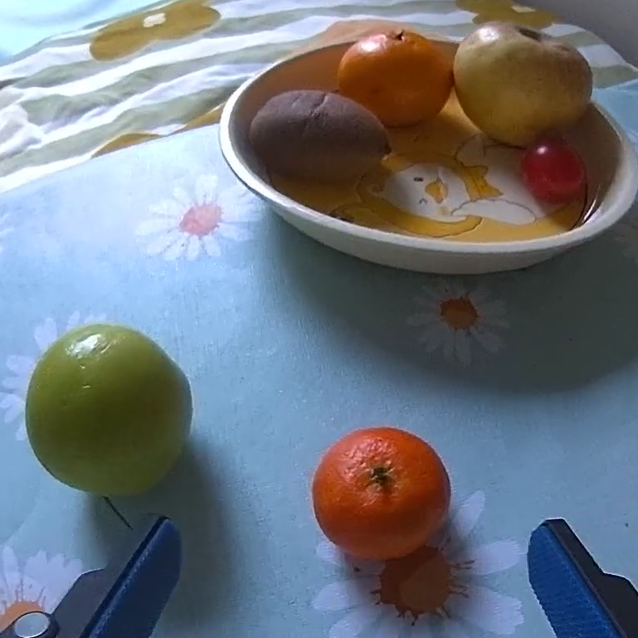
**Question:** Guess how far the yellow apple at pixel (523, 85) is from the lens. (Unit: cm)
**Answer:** About 19.4 centimeters.

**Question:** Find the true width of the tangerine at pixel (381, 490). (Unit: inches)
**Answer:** About 1.5 inches.

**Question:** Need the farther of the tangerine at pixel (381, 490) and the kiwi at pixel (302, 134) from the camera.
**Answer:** The kiwi.

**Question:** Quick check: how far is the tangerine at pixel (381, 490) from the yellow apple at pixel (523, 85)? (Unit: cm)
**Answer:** About 18.8 centimeters.

